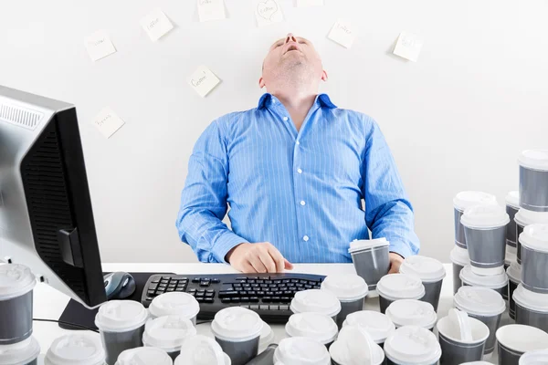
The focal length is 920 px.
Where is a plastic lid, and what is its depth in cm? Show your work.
Location: (167, 332)
Edge pixels: (142, 337), (194, 328)
Size in pixels = sqrt((194 - 142)**2 + (337 - 328)**2) = 53 px
True size ~ 8.9 cm
Distance = focal length * true size / size in pixels = 920 * 8.9 / 53 = 154.5 cm
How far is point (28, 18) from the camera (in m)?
2.861
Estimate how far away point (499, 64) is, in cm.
279.0
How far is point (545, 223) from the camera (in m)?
1.718
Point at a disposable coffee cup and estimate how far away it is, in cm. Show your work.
Location: (486, 237)
Edge pixels: (483, 205), (489, 274)
Size in pixels = sqrt((489 - 483)**2 + (274 - 205)**2) = 69 px
True size ~ 13.1 cm
Distance = focal length * true size / size in pixels = 920 * 13.1 / 69 = 174.7 cm
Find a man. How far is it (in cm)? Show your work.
Location: (292, 176)
Edge pixels: (184, 187), (395, 169)
Size in pixels = sqrt((395 - 184)**2 + (187 - 169)**2) = 212 px
True size ~ 57.9 cm
Distance = focal length * true size / size in pixels = 920 * 57.9 / 212 = 251.3 cm
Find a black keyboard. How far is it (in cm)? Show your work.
Location: (236, 291)
Edge pixels: (144, 289), (318, 287)
Size in pixels = sqrt((318 - 144)**2 + (289 - 287)**2) = 174 px
True size ~ 35.1 cm
Distance = focal length * true size / size in pixels = 920 * 35.1 / 174 = 185.6 cm
